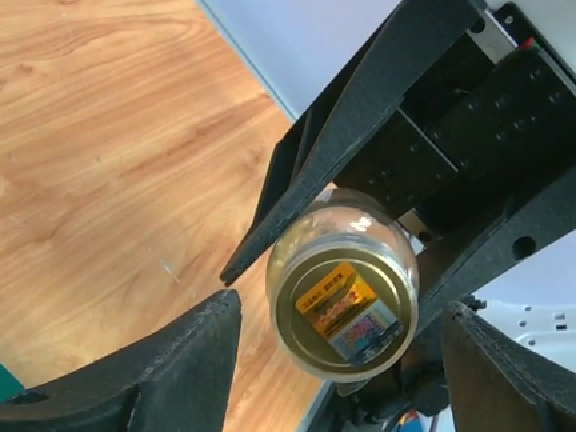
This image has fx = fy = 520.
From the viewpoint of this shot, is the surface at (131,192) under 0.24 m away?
No
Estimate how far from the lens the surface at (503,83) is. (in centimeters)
Approx. 17 cm
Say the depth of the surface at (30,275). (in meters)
Approx. 0.36 m
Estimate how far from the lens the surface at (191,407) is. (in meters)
Approx. 0.11 m
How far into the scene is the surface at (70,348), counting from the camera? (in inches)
Approx. 14 in
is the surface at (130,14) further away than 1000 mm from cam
No
